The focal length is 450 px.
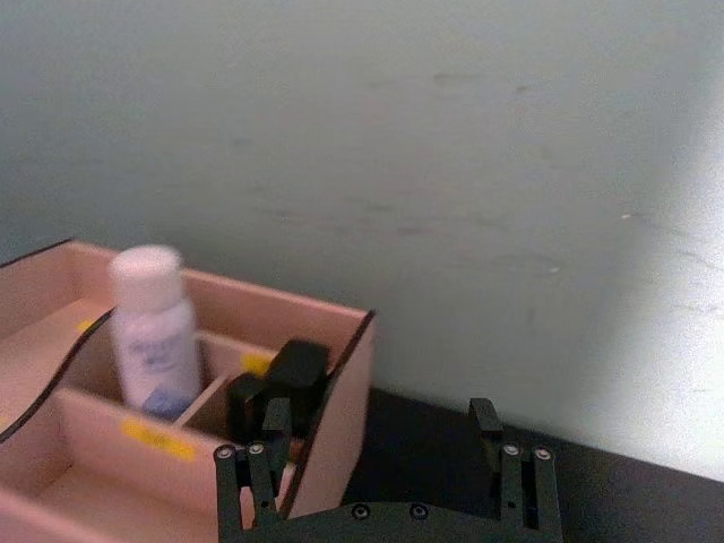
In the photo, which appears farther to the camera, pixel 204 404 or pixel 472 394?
pixel 472 394

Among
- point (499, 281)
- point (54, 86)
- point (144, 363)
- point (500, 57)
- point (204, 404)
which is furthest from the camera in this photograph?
point (54, 86)

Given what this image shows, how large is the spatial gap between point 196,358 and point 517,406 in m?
0.30

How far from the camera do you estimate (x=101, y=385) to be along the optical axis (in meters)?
0.30

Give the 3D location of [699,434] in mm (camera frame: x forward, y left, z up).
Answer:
(376, -290, -139)

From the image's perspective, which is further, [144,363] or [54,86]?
[54,86]

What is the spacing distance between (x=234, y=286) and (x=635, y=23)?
31.8 cm

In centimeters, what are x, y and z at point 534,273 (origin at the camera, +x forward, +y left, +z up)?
(36.1, -14.3, -0.1)

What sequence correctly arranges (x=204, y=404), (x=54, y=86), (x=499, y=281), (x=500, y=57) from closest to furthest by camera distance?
(x=204, y=404), (x=500, y=57), (x=499, y=281), (x=54, y=86)

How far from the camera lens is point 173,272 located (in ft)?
0.80

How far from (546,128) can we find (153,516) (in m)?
0.36

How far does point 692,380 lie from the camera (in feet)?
1.18

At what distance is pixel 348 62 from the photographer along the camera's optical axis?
335 mm

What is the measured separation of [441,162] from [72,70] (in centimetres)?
35.4

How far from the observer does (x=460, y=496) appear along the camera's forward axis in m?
0.34

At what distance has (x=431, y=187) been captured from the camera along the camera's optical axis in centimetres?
35.7

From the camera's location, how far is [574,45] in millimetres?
289

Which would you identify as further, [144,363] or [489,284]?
[489,284]

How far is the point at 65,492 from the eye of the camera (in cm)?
27.4

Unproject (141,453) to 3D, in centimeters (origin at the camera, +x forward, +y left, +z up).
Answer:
(26.0, 12.8, -10.7)

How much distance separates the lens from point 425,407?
425 millimetres

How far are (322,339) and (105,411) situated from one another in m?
0.14

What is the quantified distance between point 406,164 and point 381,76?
6.8 centimetres
